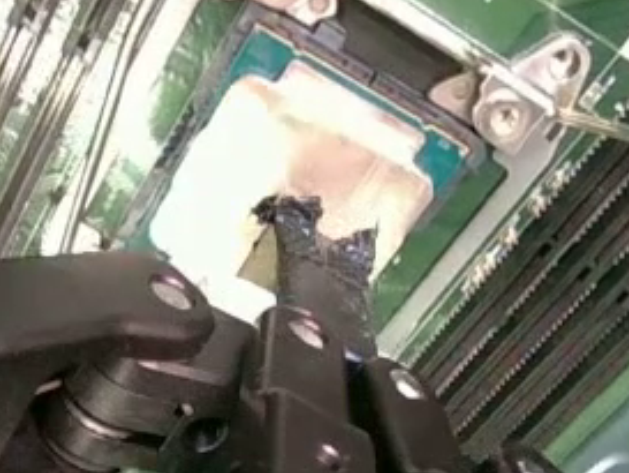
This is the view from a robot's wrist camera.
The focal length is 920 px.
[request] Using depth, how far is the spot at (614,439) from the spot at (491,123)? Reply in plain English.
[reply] Straight-line distance, the spot at (614,439) to the spot at (491,123): 8.2 centimetres.
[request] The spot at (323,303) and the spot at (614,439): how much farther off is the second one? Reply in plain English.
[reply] In this image, the spot at (614,439) is behind the spot at (323,303) by roughly 6.2 centimetres.
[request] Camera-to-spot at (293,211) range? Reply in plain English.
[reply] The distance from the camera to the spot at (293,211) is 16.7 centimetres.
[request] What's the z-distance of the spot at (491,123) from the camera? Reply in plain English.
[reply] The spot at (491,123) sits 16.9 centimetres from the camera.
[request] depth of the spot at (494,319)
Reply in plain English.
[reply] The z-distance from the camera to the spot at (494,319) is 19.3 centimetres.
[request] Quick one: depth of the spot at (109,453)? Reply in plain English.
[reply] The distance from the camera to the spot at (109,453) comes out to 10.5 centimetres.
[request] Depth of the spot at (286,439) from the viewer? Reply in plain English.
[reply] Seen from the camera, the spot at (286,439) lies at a depth of 9.0 centimetres.
